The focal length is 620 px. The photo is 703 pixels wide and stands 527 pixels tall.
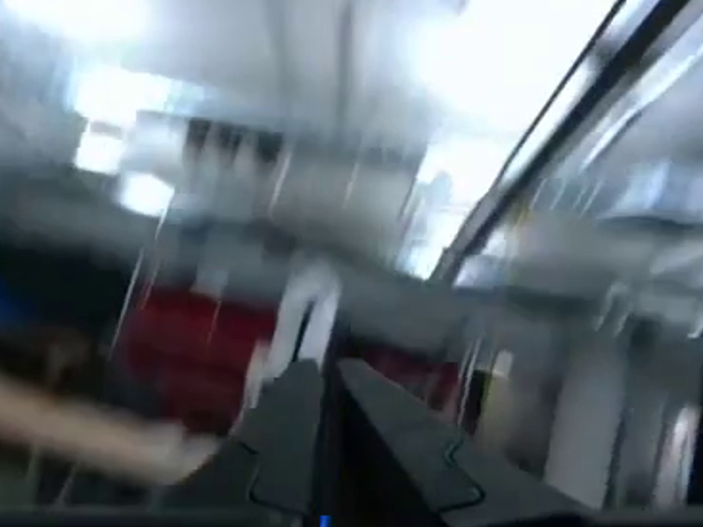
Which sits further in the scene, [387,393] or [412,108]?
[412,108]

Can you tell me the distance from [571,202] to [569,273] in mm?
935

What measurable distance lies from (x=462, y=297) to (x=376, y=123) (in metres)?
2.038

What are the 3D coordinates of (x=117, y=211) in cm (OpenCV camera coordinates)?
(-179.9, -39.9, 461.5)

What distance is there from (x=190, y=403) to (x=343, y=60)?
2.538 metres

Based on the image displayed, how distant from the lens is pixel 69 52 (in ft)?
11.353

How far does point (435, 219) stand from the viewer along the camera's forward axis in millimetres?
4336

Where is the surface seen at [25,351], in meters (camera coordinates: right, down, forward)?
(-2.319, 0.627, 4.159)

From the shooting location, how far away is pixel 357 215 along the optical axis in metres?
4.445

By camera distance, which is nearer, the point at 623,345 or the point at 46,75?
the point at 46,75

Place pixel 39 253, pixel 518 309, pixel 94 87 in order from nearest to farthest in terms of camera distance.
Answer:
1. pixel 94 87
2. pixel 39 253
3. pixel 518 309

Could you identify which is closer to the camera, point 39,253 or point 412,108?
point 412,108

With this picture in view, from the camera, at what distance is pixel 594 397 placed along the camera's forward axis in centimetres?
506.9

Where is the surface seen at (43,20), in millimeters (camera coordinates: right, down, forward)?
(-1684, -1333, 3242)

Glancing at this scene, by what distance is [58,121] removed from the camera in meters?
3.911

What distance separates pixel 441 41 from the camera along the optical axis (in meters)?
2.873

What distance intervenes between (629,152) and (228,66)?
2.168m

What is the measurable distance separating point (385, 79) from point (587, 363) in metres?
3.090

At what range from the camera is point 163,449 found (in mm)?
2198

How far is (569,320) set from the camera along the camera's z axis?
205.69 inches

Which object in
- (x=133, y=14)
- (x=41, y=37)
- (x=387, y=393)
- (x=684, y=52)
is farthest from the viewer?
(x=41, y=37)

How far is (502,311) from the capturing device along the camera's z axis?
515.1cm

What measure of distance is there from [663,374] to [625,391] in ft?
1.131
